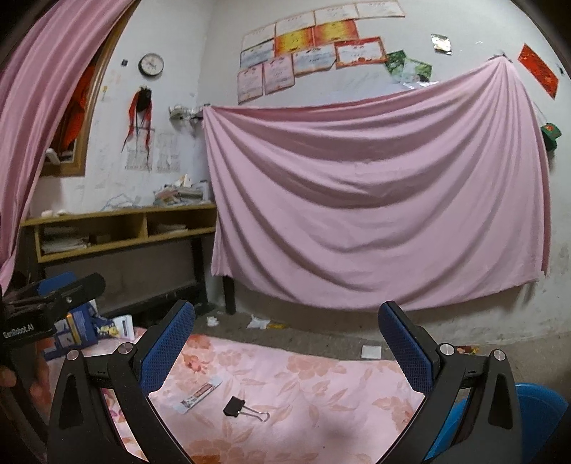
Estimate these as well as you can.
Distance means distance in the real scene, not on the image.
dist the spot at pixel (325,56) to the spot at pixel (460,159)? 0.877 meters
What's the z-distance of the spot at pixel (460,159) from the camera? 0.655 meters
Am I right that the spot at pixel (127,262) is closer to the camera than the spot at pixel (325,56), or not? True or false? false
